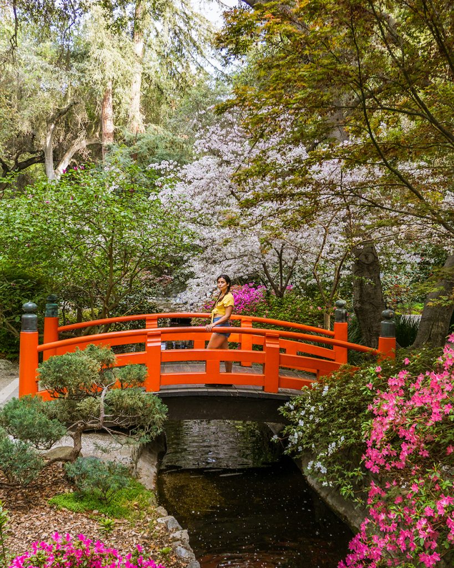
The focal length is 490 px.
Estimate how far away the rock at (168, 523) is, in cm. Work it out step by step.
Edges: (157, 519), (183, 529)
True size: about 22.6 cm
Size in the image = sqrt((183 - 157)^2 + (529 - 519)^2) = 28 px
Depth = focal length * true size / size in the image = 490 * 22.6 / 28 = 395.5 cm
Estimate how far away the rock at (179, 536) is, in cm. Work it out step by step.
Edges: (170, 536), (189, 536)
True size: about 14.7 cm
Size in the image = 189 - 170 = 19 px
Depth = focal length * true size / size in the image = 490 * 14.7 / 19 = 379.1 cm
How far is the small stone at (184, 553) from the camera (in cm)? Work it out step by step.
Edges: (174, 549), (190, 556)
True size: about 13.0 cm
Size in the image = sqrt((190 - 174)^2 + (556 - 549)^2) = 17 px
Depth = focal length * true size / size in the image = 490 * 13.0 / 17 = 374.7 cm
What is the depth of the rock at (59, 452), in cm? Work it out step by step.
Edges: (43, 453), (72, 451)
True size: about 26.9 cm
Size in the image = sqrt((72 - 43)^2 + (453 - 451)^2) = 29 px
Depth = focal length * true size / size in the image = 490 * 26.9 / 29 = 454.5 cm
